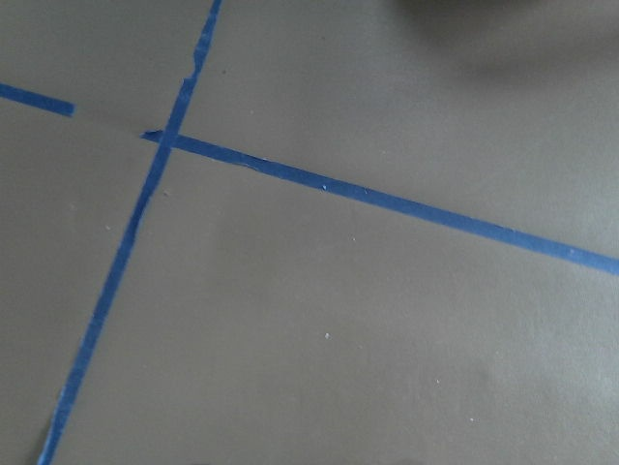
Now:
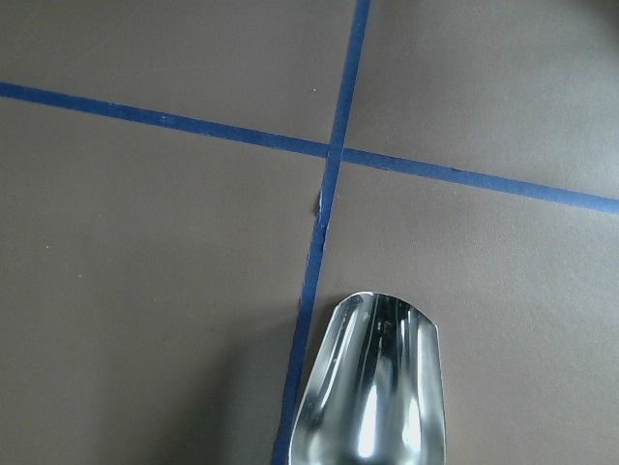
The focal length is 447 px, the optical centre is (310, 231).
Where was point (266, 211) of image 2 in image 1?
out of view
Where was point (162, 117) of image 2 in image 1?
[570, 251]
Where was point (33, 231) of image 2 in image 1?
[425, 362]
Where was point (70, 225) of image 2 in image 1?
[465, 360]
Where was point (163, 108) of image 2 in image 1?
[572, 241]
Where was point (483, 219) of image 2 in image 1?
out of view
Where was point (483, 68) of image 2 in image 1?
out of view
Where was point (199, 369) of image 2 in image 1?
out of view
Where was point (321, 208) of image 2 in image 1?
out of view
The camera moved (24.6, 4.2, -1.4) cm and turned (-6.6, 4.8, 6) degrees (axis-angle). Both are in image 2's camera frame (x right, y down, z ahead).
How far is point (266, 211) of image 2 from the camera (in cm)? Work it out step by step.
Same point in image 1: out of view, so can't triangulate
Depth ~ 31.5 cm
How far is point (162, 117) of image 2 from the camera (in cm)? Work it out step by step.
Same point in image 1: (570, 251)
Lens distortion: small
Corrected for the turn = (570, 251) rotated by (6.6, -4.8, -6) degrees = (521, 175)
Parallax in x = 521 - 162 = 359 px
Pixels from centre = 521 - 310 = 211 px
Depth = (focal length * move right - pixels from centre * move ahead) / parallax = (447 * 24.6 - 211 * (-1.4)) / 359 = (10996.2 - (-295.4)) / 359 = 11291.6 / 359 = 31.5 cm
